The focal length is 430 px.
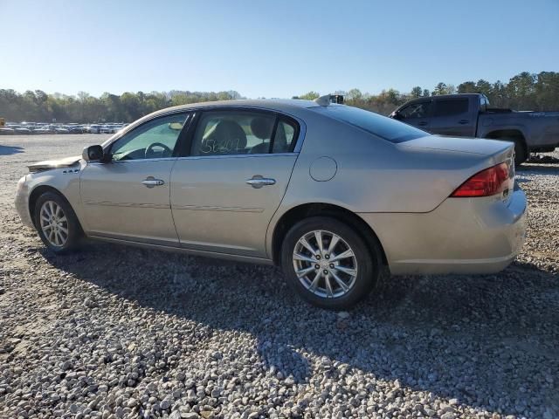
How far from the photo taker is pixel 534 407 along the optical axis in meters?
2.14

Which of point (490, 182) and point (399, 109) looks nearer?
point (490, 182)

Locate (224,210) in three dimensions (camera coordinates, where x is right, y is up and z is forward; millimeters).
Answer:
(-453, -11, 3492)

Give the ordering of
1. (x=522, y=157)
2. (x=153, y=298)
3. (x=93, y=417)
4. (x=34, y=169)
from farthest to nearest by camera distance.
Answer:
1. (x=522, y=157)
2. (x=34, y=169)
3. (x=153, y=298)
4. (x=93, y=417)

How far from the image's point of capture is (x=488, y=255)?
282 centimetres

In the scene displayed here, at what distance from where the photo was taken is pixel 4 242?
205 inches

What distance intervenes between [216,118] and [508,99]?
65007mm

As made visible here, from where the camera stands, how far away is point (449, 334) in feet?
9.37

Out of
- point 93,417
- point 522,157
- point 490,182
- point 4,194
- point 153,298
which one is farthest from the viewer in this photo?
point 522,157

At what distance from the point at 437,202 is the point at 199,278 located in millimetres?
2212

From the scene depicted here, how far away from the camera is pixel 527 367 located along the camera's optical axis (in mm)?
2459

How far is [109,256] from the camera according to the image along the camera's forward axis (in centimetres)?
464

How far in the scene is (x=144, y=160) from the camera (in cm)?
399

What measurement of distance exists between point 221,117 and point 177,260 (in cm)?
156

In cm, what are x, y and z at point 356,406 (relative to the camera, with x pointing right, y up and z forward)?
(40, -103, 223)

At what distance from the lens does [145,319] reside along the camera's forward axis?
324 centimetres

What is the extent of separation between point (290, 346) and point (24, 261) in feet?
10.8

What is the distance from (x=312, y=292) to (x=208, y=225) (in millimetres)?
1047

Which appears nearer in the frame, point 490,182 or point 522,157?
point 490,182

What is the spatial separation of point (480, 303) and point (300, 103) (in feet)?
7.04

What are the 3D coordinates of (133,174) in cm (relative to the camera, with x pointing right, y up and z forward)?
(-136, 33, 399)

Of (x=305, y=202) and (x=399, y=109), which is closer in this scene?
(x=305, y=202)

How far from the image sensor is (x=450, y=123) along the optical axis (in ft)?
35.7
